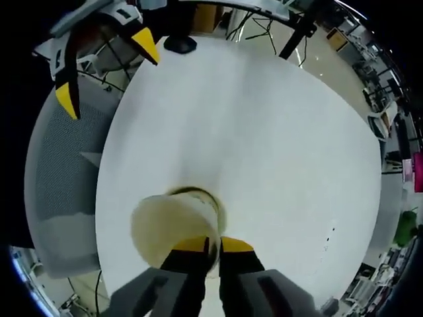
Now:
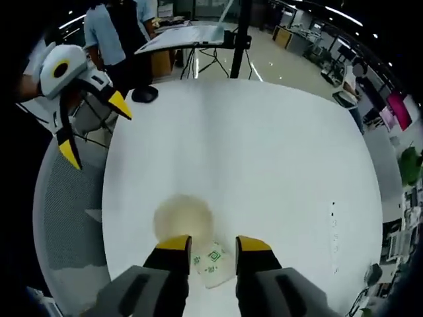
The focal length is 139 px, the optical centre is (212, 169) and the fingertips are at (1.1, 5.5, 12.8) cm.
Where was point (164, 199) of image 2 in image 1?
[168, 167]
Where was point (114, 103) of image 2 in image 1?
[138, 42]
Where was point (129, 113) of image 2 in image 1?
[156, 58]
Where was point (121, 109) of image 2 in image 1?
[146, 51]
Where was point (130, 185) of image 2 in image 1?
[137, 140]
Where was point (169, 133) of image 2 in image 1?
[197, 93]
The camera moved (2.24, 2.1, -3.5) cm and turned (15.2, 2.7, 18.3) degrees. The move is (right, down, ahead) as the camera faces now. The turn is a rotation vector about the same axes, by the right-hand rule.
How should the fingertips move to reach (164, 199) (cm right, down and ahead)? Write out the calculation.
In image 1: (168, 167)
Lens distortion: too large to triangulate
Depth by eye ≈ 26.4 cm
Right of the camera ≈ -9.7 cm
Down from the camera ≈ 6.1 cm
Offset = (right, down, depth) − fingertips = (-9.7, 6.1, 26.4) − (1.1, 5.5, 12.8) = (-10.8, 0.6, 13.6) cm
If I closed now, would that point be between the fingertips? no
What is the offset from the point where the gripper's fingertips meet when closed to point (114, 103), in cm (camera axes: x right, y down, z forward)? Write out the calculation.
In image 1: (138, 42)
Lens distortion: too large to triangulate
Depth by eye ≈ 15.3 cm
Right of the camera ≈ -14.9 cm
Down from the camera ≈ -10.0 cm
Offset = (right, down, depth) − fingertips = (-14.9, -10.0, 15.3) − (1.1, 5.5, 12.8) = (-16.0, -15.5, 2.5) cm
If I closed now, would that point be between the fingertips? no
